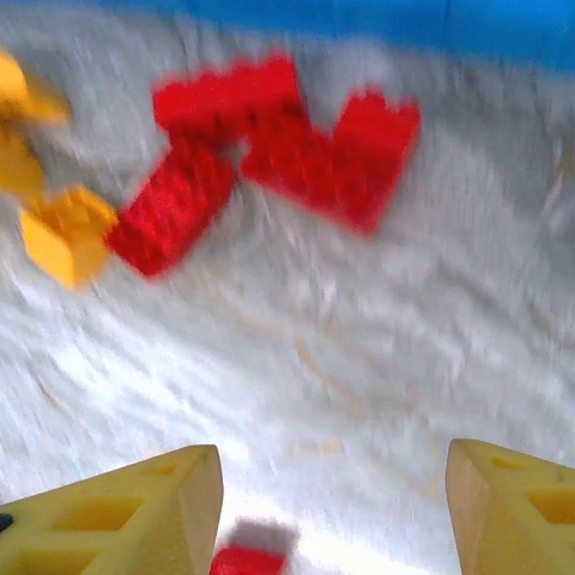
- If you cut the photo in half but wanted to keep the orange-yellow lego at (62,230), which half would you throw away, left or right?
- Right.
- If this photo were rotated a quarter turn clockwise, would the orange-yellow lego at (62,230) end up above or below the glossy red lego at (188,191)?
- Above.
- If this photo were rotated 90 degrees counterclockwise, would the small red plastic brick at (326,176) be below or above the glossy red lego at (188,191)?
- Above.
